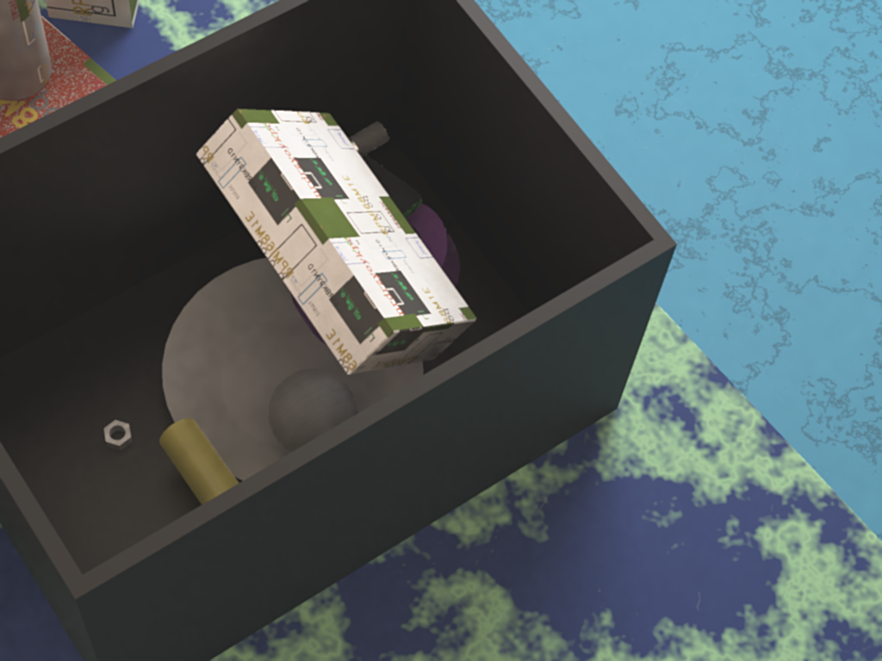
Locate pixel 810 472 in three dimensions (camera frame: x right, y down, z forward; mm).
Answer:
(244, 94, 1182)

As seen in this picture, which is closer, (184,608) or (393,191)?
(184,608)

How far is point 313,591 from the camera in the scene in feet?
3.651

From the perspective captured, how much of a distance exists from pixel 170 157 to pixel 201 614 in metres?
0.286

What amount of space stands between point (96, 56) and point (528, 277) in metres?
0.366

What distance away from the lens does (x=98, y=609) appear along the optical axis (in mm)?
913

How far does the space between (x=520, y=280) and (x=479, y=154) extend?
0.097 metres

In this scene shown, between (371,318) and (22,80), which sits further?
(22,80)

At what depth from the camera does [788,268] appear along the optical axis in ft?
6.750

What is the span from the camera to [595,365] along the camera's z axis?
108.8cm

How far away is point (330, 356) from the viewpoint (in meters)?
1.190

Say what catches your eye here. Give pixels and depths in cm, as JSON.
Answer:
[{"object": "nut", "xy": [116, 428], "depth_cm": 115.7}, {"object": "cylinder", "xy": [196, 460], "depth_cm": 110.0}]

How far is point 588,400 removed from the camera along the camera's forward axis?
113.9cm

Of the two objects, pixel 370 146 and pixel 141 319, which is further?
pixel 141 319

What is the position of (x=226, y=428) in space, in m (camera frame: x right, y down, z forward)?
(-0.139, 0.063, 1.157)

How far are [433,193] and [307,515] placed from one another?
1.120 feet

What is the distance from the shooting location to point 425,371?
1194mm

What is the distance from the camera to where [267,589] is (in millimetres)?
1053
